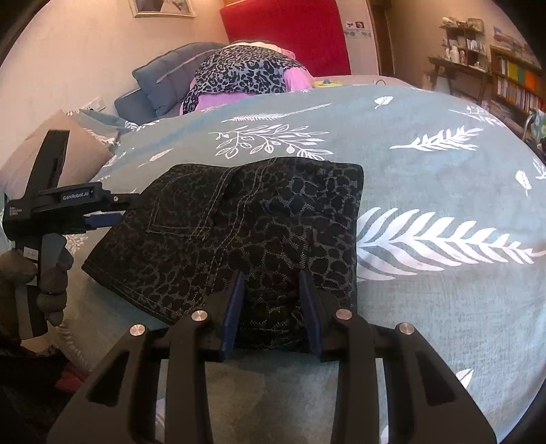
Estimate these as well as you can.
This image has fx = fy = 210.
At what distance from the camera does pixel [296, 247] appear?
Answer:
0.127 meters
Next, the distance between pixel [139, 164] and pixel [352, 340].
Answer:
0.634 meters
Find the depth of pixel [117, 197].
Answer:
0.178 meters
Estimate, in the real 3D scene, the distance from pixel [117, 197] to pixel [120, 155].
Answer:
0.662 meters
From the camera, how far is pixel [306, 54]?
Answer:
2.322 meters
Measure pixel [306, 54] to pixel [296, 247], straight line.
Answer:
3.365 meters
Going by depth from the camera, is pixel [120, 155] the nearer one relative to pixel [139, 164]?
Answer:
no
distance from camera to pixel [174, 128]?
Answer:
0.609 meters
